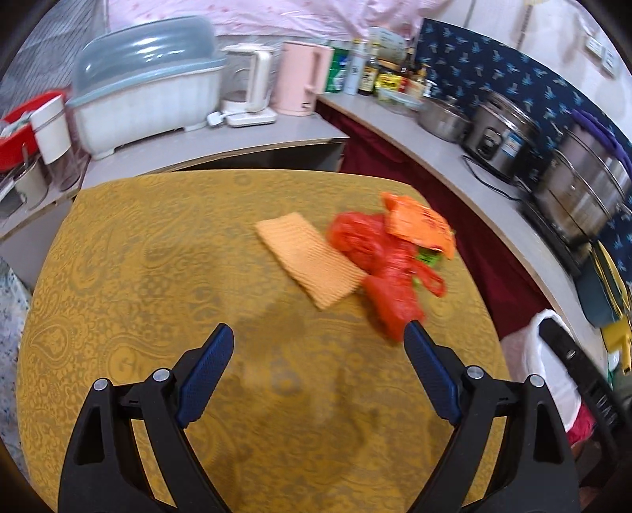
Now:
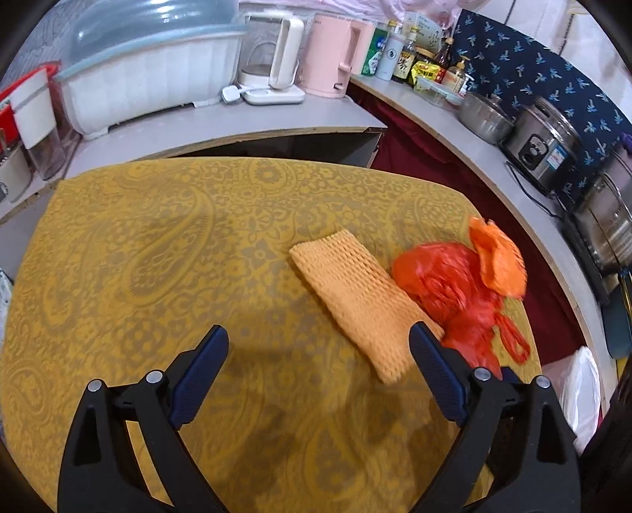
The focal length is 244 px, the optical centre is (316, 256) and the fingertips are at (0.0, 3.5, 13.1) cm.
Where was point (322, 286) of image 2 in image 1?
[275, 245]
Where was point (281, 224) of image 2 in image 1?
[251, 212]
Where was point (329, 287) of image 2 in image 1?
[280, 246]
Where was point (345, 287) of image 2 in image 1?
[292, 246]
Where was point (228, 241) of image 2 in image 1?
[214, 224]
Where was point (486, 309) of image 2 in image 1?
[398, 254]
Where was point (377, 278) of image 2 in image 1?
[317, 241]
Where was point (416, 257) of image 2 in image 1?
[336, 221]
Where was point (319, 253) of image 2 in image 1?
[275, 225]
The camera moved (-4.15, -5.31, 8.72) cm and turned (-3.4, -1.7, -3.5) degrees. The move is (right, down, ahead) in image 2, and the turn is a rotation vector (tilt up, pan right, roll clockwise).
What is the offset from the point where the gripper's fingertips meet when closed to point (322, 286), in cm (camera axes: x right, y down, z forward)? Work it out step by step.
In image 1: (275, 245)
Lens distortion: small
Corrected for the turn = (275, 245) rotated by (3.4, 1.7, 3.5) degrees = (283, 228)
Disparity in y = 228 - 286 = -58 px
Pixels from centre = 228 - 256 = -28 px
Depth = (focal length · move down - pixels from centre · move ahead) / disparity = (244 · (-5.31) - (-28) · 8.72) / (-58) = (-1295.64 - (-244.16)) / (-58) = -1051.48 / (-58) = 18.1 cm
Right of the camera = (x - centre x) · depth / focal length = (322 - 316) · 18.1 / 244 = 0.4 cm
Down from the camera = (y - centre y) · depth / focal length = (286 - 256) · 18.1 / 244 = 2.2 cm
From the fingertips = (right, down, depth) - fingertips = (0.4, 2.2, 18.1) - (0.0, 3.5, 13.1) = (0.4, -1.3, 5.0) cm
Would the fingertips close on that exact spot? no
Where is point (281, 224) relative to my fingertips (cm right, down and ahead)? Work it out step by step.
In image 1: (251, 212)
Lens distortion: too large to triangulate
Depth by eye ≈ 23.0 cm
Right of the camera = (x - centre x) · depth / focal length = (281 - 316) · 23.0 / 244 = -3.3 cm
Down from the camera = (y - centre y) · depth / focal length = (224 - 256) · 23.0 / 244 = -3.0 cm
From the fingertips = (right, down, depth) - fingertips = (-3.3, -3.0, 23.0) - (0.0, 3.5, 13.1) = (-3.3, -6.5, 9.9) cm
Would the fingertips close on that exact spot? no
